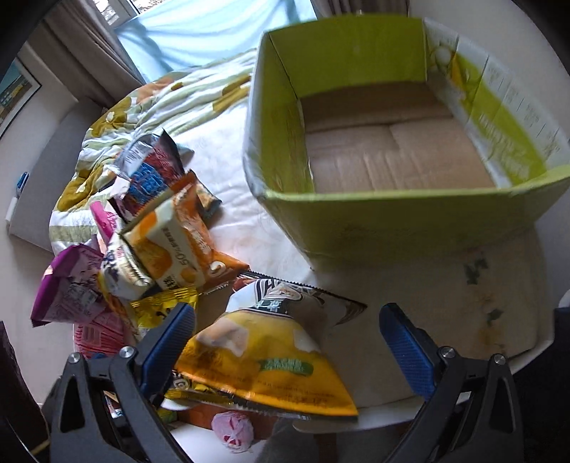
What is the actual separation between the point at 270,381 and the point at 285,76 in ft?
1.144

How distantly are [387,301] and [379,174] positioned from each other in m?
0.133

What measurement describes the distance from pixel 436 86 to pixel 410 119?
9.4 centimetres

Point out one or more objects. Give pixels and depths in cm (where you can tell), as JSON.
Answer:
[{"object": "yellow-and-white crinkled snack bag", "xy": [264, 356], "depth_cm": 11.3}, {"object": "floral yellow-and-green blanket", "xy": [150, 114], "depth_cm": 80.2}, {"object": "green box", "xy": [392, 221]}]

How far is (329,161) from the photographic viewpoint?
23.6 cm

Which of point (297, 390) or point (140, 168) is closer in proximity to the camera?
point (297, 390)

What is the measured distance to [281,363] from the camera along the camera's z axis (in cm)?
11.1

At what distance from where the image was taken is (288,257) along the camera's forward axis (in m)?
0.216

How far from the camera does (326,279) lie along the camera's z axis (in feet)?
0.643

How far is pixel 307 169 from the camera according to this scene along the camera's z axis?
0.237 m

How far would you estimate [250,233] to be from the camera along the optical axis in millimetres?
237

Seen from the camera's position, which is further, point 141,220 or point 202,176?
point 202,176

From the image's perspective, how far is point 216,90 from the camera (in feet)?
2.331

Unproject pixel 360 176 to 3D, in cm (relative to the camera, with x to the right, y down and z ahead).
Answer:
(8.0, -7.2, 21.9)

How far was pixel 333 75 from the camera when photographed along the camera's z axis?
25.7cm

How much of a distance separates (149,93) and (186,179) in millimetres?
1256

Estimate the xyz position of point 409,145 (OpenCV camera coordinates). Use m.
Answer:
(0.150, -0.119, 0.217)

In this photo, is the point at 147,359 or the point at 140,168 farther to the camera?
the point at 140,168
